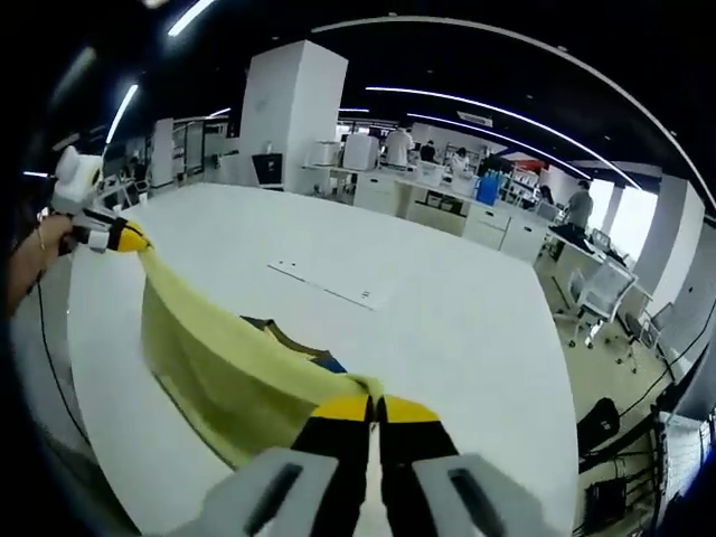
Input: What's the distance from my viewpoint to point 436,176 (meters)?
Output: About 2.010 m
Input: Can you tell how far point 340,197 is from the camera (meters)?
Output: About 2.978 m
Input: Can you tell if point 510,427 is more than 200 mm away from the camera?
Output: Yep
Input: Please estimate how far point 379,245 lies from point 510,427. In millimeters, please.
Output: About 600 mm
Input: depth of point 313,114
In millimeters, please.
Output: About 2367 mm
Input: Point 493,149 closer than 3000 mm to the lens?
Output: Nope
